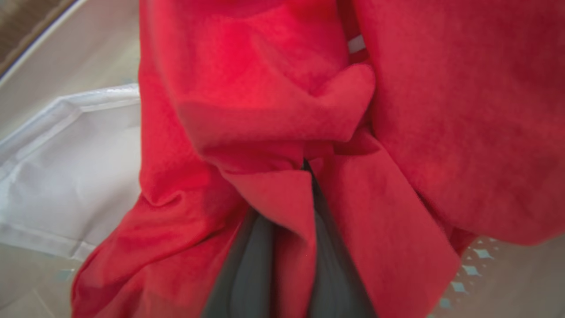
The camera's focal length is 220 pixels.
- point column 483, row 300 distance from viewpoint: 10.8 cm
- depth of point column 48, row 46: 20.3 cm
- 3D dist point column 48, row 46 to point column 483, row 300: 40.3 cm
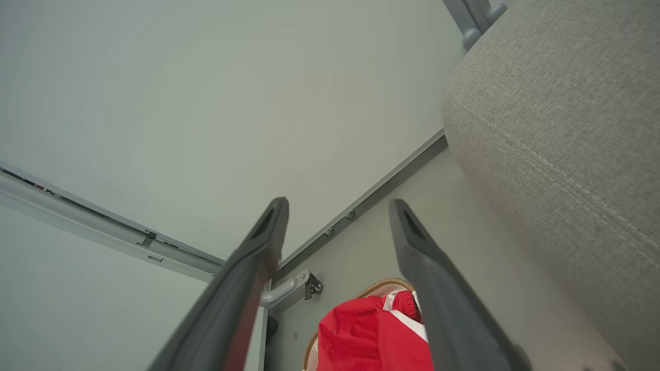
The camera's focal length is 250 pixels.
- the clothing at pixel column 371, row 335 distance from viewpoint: 43.2 cm
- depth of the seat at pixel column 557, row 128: 18.8 cm
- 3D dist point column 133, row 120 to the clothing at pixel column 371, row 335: 66.5 cm
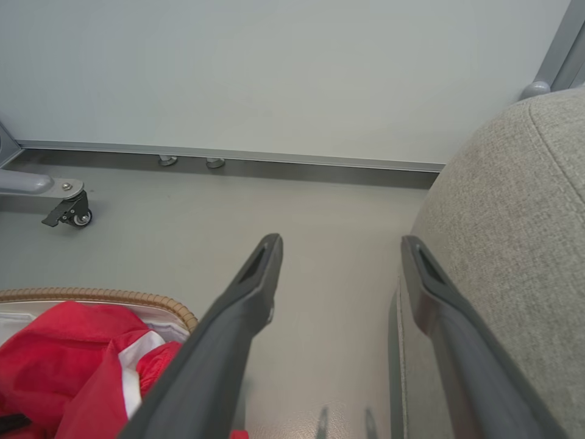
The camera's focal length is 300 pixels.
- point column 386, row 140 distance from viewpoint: 49.4 cm
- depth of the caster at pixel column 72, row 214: 54.9 cm
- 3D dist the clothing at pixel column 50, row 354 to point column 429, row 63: 52.7 cm
